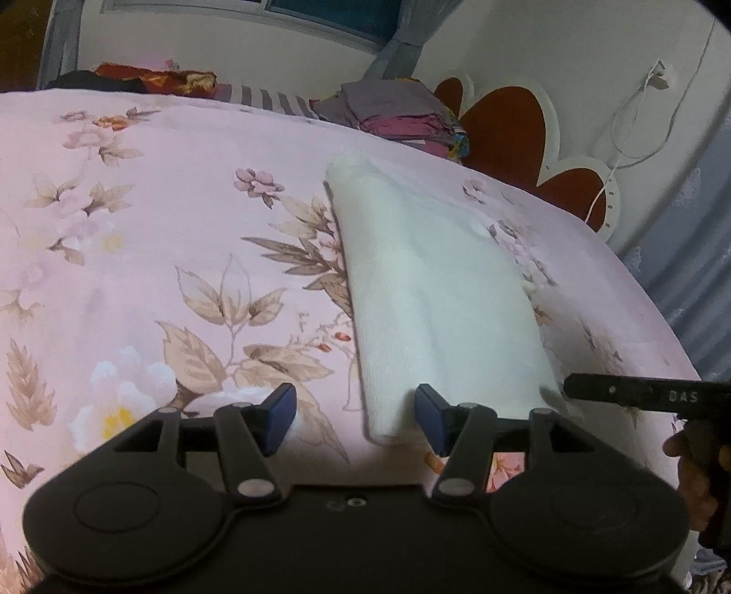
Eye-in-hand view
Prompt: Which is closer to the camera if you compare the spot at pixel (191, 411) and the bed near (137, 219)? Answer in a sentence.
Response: Of the spot at pixel (191, 411) and the bed near (137, 219), the lower depth value goes to the spot at pixel (191, 411).

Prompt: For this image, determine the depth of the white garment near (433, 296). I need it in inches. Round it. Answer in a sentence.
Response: The camera sees the white garment near (433, 296) at a depth of 9 in.

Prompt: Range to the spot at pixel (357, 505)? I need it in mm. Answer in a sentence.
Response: The distance between the lens and the spot at pixel (357, 505) is 57 mm.

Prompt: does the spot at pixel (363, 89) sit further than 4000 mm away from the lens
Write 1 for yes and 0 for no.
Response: 0

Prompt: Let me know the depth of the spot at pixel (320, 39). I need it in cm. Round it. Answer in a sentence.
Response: The range from the camera to the spot at pixel (320, 39) is 145 cm.

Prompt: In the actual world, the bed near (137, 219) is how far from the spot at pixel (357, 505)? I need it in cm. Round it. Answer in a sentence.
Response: Between the bed near (137, 219) and the spot at pixel (357, 505), the distance is 24 cm.

